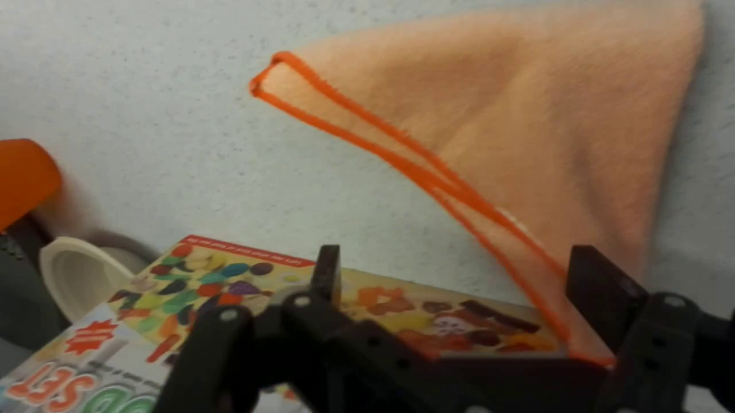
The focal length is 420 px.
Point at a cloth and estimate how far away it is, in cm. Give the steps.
Position in the image: (516, 114)
Edge pixels: (254, 78), (659, 185)
Apparent span = √((659 − 254)² + (185 − 78)²) = 419 px
True span ≈ 20.3 cm
Distance from the camera = focal length × true span ÷ apparent span = 420 × 20.3 ÷ 419 = 20.3 cm
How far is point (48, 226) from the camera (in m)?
0.429
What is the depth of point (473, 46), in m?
0.185
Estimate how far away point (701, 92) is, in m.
0.174
